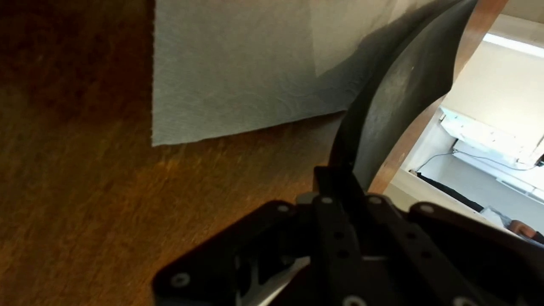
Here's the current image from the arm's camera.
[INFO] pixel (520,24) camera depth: 146.4 cm
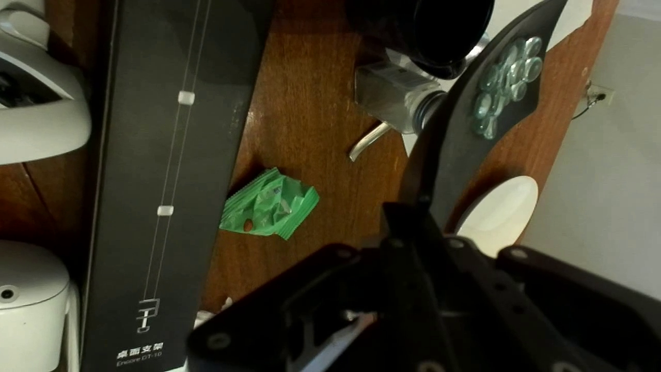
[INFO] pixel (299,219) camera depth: 41.4 cm
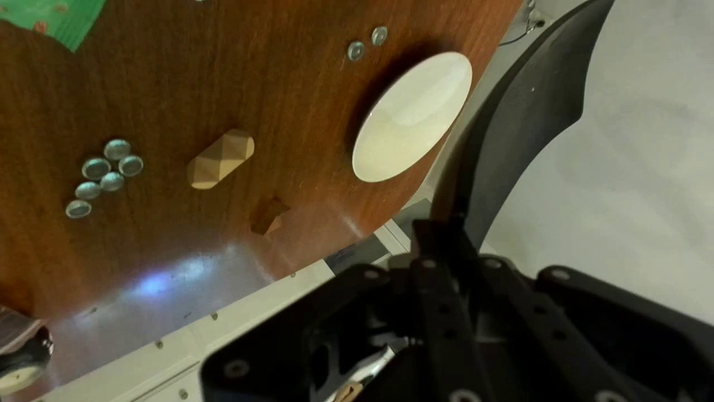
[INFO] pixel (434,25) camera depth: 49.5 cm
